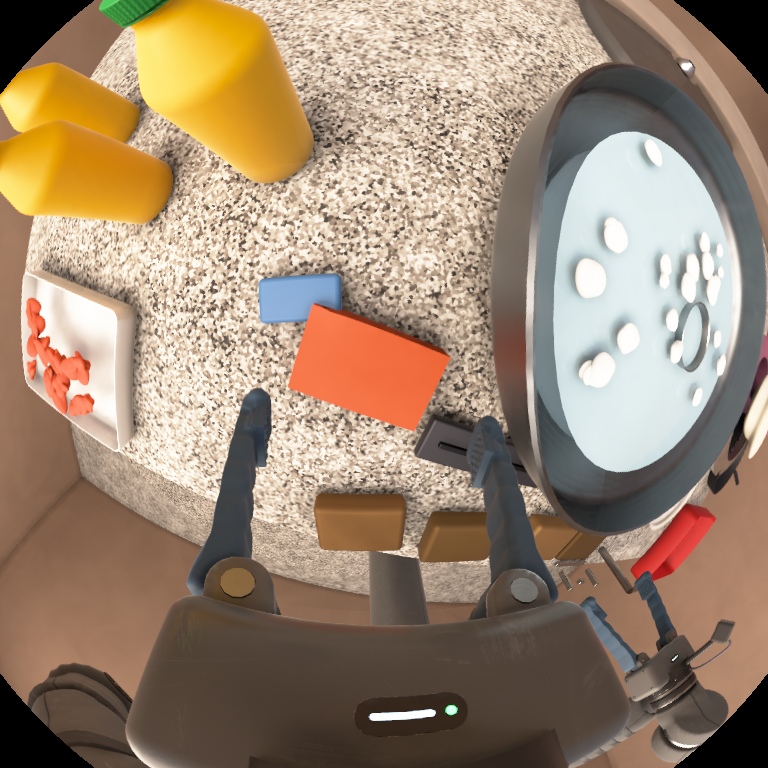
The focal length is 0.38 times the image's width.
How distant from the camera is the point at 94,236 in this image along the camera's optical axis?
0.779ft

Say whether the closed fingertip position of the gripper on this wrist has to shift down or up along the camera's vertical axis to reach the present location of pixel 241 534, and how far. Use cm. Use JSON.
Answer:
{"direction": "down", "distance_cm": 2.0}

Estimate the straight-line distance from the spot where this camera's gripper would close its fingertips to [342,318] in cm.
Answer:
14.1

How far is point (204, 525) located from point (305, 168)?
1.805 m

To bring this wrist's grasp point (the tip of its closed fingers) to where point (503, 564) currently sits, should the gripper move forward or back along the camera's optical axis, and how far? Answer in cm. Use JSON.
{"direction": "back", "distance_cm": 9.4}

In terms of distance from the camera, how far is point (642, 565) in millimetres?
605

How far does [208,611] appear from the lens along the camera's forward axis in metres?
0.037

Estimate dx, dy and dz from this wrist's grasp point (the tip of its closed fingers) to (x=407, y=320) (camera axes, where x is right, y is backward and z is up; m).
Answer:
(0.033, -0.144, 0.097)

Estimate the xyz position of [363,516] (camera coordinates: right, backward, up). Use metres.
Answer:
(-0.028, -0.365, -0.180)

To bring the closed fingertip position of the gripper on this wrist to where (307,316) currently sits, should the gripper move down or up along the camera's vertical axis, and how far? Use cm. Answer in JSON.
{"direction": "up", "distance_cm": 9.5}

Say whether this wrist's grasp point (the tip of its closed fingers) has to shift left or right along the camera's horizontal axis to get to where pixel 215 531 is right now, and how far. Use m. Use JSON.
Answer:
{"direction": "left", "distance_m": 0.044}

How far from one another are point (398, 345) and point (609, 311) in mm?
236

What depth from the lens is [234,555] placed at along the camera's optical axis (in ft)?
0.208

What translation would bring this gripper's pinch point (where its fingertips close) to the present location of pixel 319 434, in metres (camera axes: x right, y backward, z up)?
(-0.077, -0.188, -0.039)

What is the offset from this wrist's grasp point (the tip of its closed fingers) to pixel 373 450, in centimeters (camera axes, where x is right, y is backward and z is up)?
(-0.8, -20.0, -6.2)

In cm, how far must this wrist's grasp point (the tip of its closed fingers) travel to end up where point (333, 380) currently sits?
13.8

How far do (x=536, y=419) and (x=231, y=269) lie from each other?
34.4cm

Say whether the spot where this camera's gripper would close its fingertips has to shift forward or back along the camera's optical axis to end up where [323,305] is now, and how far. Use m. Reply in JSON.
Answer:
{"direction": "forward", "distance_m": 0.110}

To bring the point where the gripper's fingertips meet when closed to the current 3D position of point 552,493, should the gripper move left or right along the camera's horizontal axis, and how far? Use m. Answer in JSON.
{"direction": "right", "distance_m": 0.166}

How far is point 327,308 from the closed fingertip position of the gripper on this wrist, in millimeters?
153
